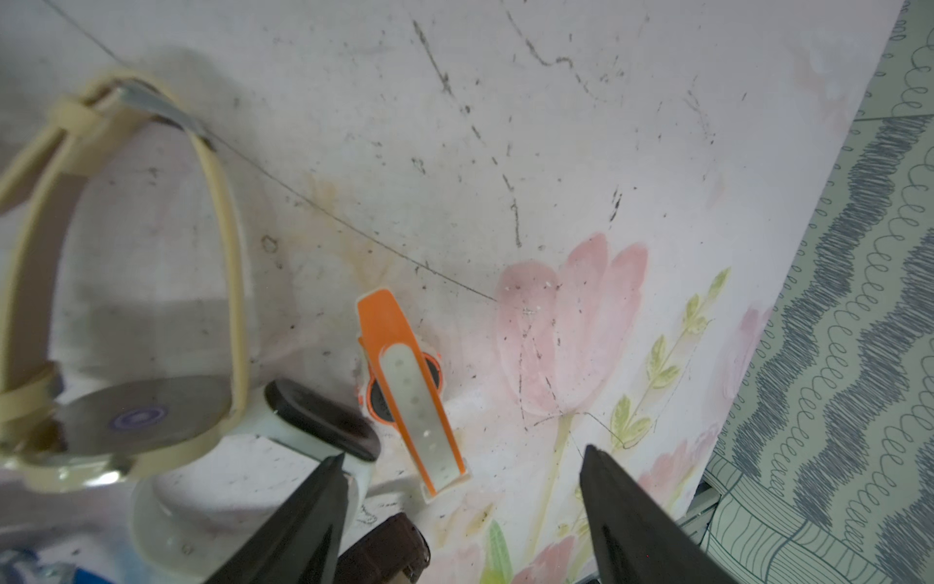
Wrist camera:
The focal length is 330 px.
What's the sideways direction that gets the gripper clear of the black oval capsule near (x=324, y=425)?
Right.

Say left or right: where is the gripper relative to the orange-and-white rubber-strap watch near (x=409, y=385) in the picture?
Right.

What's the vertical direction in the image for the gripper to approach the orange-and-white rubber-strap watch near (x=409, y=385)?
Up.

